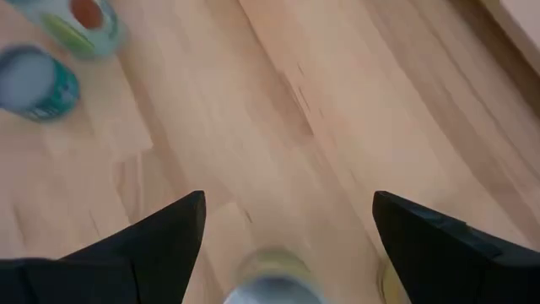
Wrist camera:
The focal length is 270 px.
fingertip distance (the can at (40,93)): 0.26 m
